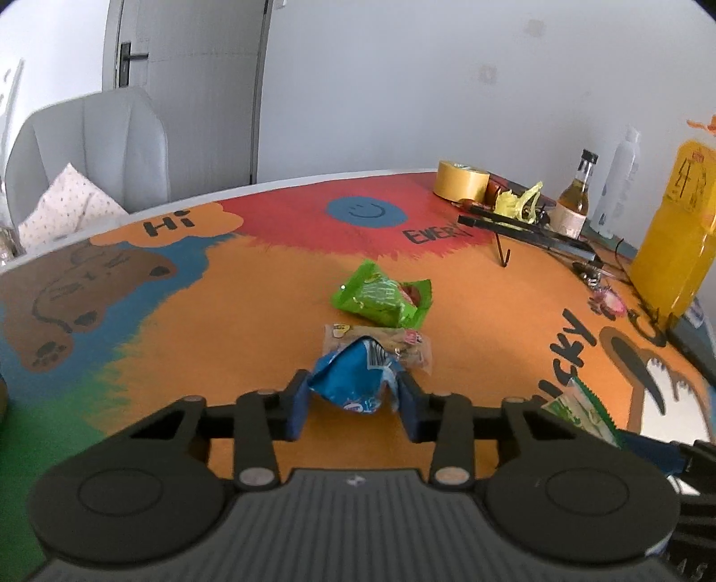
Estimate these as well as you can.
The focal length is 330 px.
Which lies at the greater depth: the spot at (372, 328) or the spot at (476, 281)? The spot at (476, 281).
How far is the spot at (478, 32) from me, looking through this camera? 654 millimeters.
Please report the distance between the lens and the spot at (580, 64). 499 millimeters.
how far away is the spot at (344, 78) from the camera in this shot 1093 millimeters.
